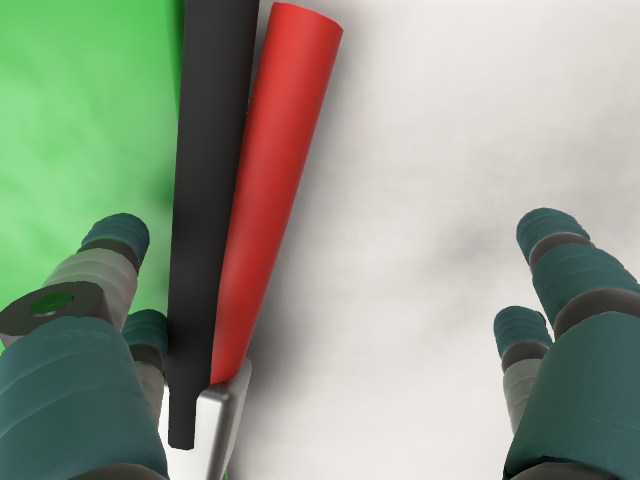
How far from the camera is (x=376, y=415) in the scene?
0.197m

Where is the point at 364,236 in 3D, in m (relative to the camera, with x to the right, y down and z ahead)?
(0.018, -0.001, 0.151)

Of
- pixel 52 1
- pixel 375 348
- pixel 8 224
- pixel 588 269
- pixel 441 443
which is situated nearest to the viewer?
pixel 588 269

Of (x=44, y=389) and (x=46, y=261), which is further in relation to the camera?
(x=46, y=261)

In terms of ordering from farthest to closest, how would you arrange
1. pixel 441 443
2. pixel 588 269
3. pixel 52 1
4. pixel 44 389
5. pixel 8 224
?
pixel 441 443 → pixel 8 224 → pixel 52 1 → pixel 588 269 → pixel 44 389

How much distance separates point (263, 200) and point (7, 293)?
0.123 m

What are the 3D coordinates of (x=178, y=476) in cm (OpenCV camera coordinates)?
(-5.6, 9.4, 14.8)

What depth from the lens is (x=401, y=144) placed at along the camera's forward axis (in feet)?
0.441

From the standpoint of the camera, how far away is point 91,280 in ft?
0.263

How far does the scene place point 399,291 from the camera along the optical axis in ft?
0.533

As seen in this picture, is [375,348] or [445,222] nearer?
[445,222]

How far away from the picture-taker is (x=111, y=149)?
0.126 meters

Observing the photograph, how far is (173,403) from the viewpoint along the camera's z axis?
13.5 centimetres

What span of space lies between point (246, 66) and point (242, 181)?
3.3cm

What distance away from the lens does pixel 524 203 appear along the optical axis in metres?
0.144

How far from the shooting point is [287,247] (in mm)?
154

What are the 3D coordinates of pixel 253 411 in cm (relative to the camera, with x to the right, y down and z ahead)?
(-3.5, 9.1, 19.7)

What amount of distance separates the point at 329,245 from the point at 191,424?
8.5 centimetres

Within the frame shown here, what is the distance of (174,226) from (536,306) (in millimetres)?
154

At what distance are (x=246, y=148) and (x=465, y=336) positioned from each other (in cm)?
13.0

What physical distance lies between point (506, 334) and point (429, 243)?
1.79 inches

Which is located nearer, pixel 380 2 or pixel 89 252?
pixel 89 252

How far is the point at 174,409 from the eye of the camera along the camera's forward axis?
5.35 inches
